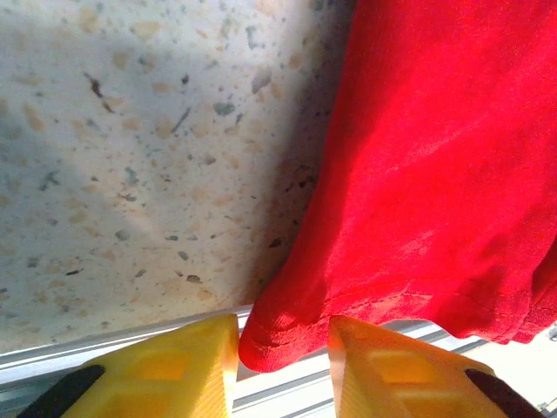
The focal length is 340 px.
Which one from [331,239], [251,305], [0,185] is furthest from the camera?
[251,305]

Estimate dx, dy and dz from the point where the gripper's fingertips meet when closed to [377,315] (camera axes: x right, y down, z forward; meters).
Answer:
(0.029, -0.001, 0.011)

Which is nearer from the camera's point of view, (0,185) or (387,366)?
(0,185)

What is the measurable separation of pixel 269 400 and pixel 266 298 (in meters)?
0.074

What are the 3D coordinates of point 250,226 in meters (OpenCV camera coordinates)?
(-0.006, 0.004, 0.074)

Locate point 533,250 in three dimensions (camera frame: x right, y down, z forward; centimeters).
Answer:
(7.9, 1.3, 10.4)

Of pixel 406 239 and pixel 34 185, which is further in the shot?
pixel 406 239

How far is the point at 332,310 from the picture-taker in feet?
0.298

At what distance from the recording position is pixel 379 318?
10.6 centimetres

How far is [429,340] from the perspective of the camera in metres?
0.167

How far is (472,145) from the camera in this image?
77mm

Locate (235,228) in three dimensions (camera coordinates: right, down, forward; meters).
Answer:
(-0.009, 0.004, 0.072)

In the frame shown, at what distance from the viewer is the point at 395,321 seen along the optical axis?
0.136m

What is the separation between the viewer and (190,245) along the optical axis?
0.230 feet

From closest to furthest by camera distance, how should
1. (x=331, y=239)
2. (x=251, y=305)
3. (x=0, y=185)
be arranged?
(x=0, y=185), (x=331, y=239), (x=251, y=305)

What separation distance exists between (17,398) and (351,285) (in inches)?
3.35

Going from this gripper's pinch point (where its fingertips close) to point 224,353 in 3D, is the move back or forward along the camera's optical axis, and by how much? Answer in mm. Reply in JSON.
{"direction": "back", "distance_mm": 20}

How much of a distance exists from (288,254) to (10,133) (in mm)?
59

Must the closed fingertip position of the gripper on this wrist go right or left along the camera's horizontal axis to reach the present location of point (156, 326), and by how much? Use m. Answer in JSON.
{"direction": "left", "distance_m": 0.030}

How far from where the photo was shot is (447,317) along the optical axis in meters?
0.112

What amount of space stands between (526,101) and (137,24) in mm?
79

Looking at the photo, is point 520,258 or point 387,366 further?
point 520,258

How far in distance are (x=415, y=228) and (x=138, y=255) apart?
0.064 m

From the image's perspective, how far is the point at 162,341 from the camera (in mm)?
73

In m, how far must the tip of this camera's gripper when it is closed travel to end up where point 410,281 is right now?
0.040

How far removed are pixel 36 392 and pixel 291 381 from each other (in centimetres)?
8.3

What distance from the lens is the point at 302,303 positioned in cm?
7.7
